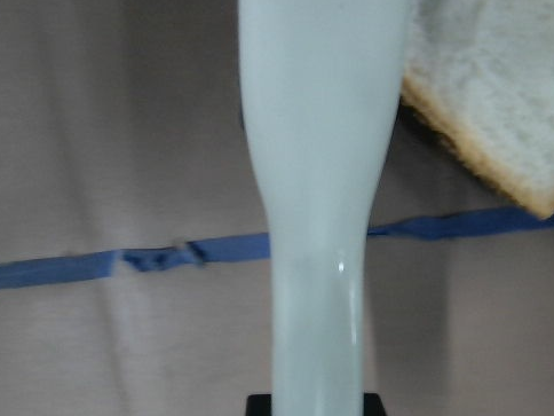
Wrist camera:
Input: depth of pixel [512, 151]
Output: Depth: 174 millimetres.
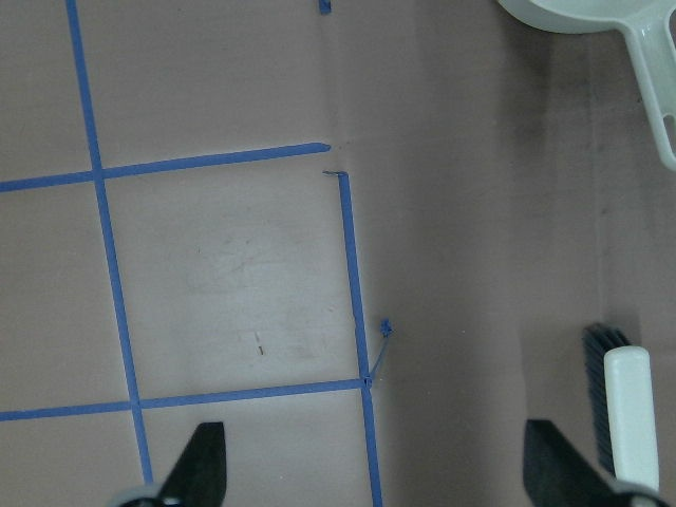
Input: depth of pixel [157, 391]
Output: Depth: 510 millimetres.
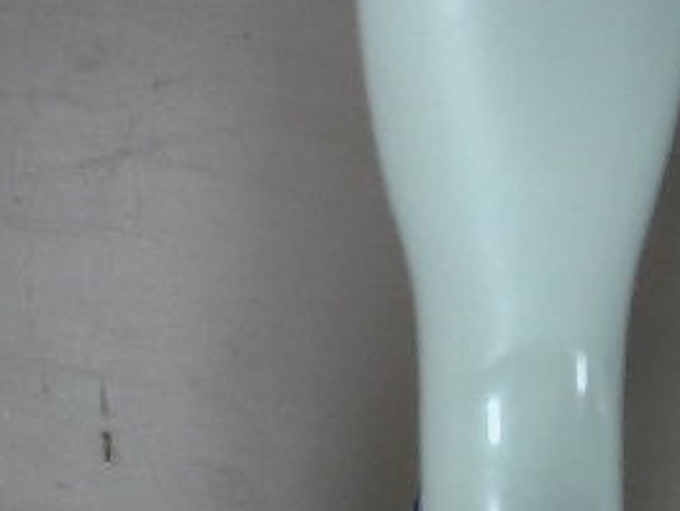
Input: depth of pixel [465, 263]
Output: Depth: 129 millimetres.
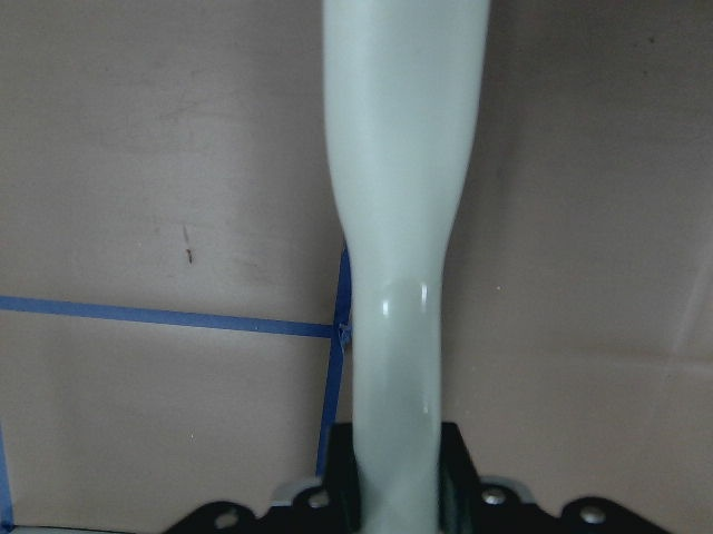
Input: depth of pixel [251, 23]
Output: Depth: 292 millimetres.
